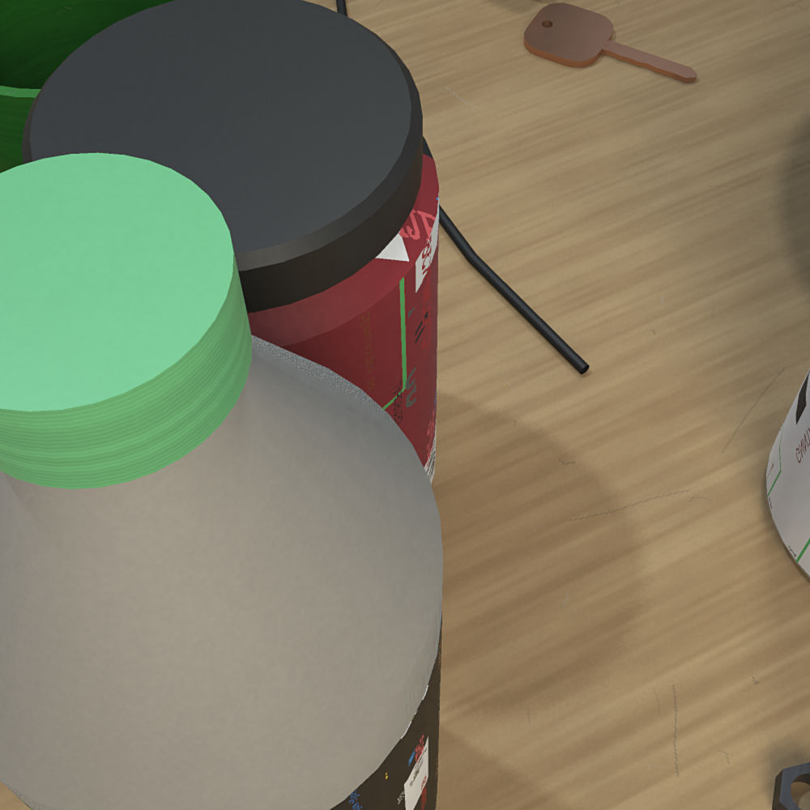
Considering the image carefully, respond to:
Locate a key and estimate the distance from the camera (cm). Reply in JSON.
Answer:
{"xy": [588, 40], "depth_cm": 39.5}

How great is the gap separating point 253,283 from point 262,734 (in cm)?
8.3

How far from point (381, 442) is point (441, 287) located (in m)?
0.198

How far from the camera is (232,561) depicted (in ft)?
0.385

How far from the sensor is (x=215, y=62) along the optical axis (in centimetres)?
20.9

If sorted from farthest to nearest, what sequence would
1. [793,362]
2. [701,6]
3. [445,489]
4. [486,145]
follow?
[701,6] > [486,145] > [793,362] > [445,489]

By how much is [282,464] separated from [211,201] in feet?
0.099

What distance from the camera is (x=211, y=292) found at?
0.327 ft

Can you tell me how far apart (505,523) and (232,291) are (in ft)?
0.659

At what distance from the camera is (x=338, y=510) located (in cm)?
12.8

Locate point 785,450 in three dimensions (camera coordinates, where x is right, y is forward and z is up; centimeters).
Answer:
(9.3, 27.8, -1.1)

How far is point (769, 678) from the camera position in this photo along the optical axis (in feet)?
0.885

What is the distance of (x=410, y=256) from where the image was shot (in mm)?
207

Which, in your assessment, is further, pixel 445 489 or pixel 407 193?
pixel 445 489

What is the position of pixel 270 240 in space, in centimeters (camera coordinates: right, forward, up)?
(-2.2, 18.4, 2.7)

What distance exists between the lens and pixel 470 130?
14.76 inches

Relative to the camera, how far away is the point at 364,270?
20.1 cm

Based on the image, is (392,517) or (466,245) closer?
(392,517)
